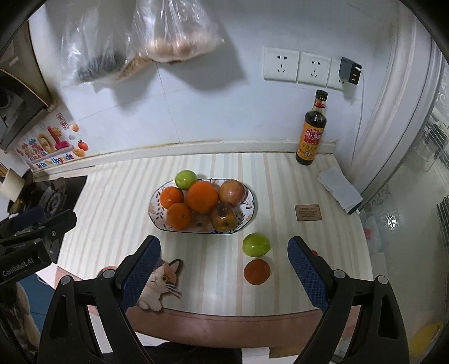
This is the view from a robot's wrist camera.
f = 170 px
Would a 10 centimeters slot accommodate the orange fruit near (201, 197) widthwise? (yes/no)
Yes.
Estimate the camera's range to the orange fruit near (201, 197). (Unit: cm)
The estimated depth of the orange fruit near (201, 197) from the camera is 38.8 centimeters.
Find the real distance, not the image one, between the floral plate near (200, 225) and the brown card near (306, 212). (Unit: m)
Between the floral plate near (200, 225) and the brown card near (306, 212), the distance is 0.277 meters.
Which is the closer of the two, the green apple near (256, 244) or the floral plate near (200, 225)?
Between the green apple near (256, 244) and the floral plate near (200, 225), the one closer to the camera is the green apple.
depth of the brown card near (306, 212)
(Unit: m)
The camera sees the brown card near (306, 212) at a depth of 0.420 meters.
